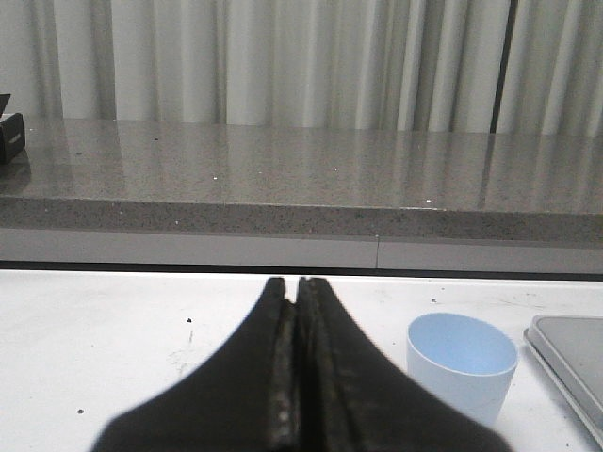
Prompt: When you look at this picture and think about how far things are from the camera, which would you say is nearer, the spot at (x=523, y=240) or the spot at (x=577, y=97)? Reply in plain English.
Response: Going with the spot at (x=523, y=240).

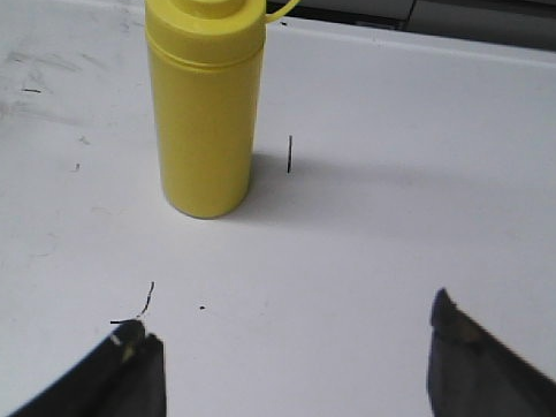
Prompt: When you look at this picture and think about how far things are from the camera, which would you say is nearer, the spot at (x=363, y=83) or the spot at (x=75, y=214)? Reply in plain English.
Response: Going with the spot at (x=75, y=214).

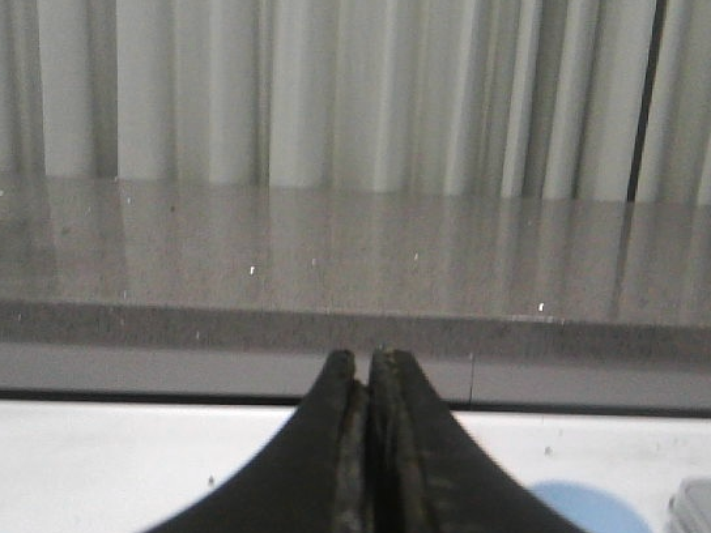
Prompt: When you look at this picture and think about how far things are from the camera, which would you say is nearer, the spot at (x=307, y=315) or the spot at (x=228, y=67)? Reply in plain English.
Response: Going with the spot at (x=307, y=315).

